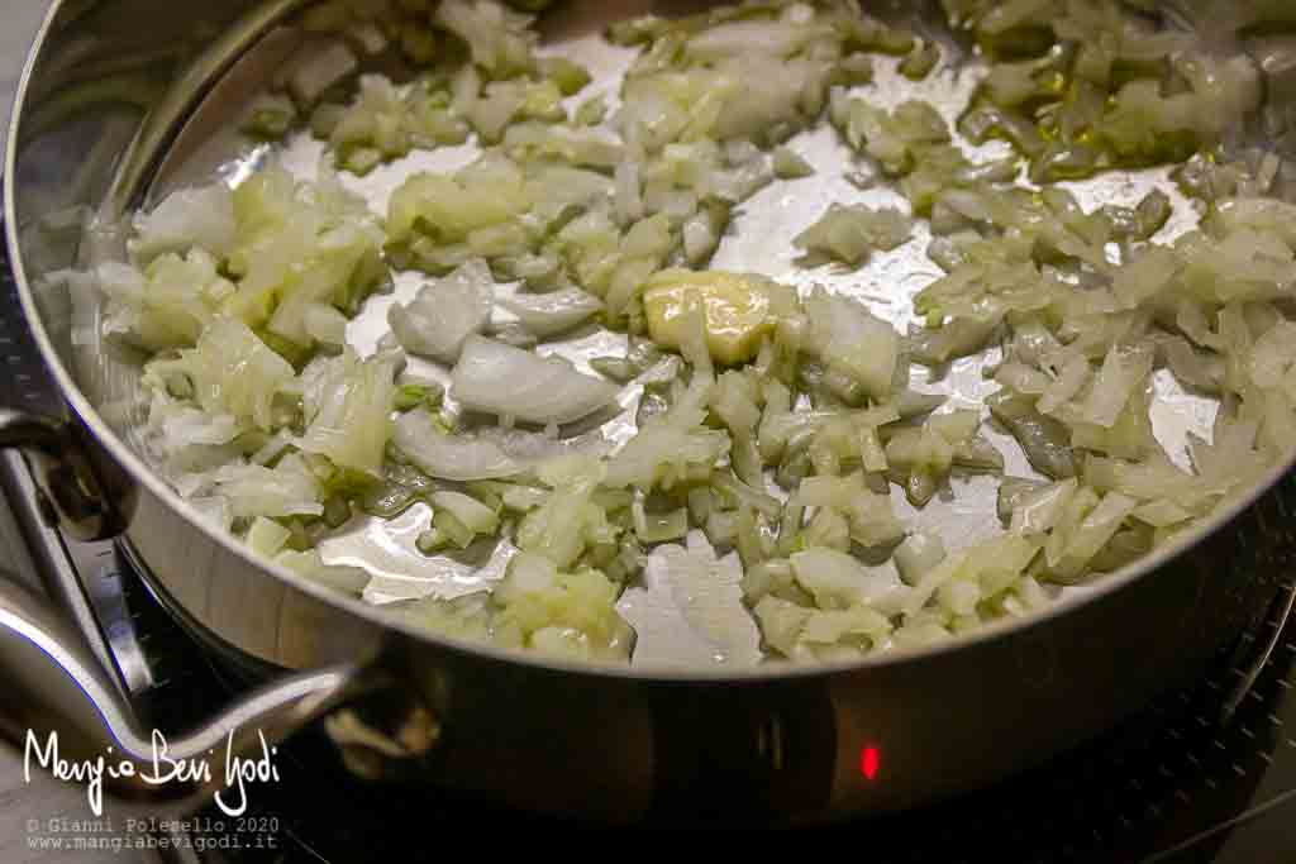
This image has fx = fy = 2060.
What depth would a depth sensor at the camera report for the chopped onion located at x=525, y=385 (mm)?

385

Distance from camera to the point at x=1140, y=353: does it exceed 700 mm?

no

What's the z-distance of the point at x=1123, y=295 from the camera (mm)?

394

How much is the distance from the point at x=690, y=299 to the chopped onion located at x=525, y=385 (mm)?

37

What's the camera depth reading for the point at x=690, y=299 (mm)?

397

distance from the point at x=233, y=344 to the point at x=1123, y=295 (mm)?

169

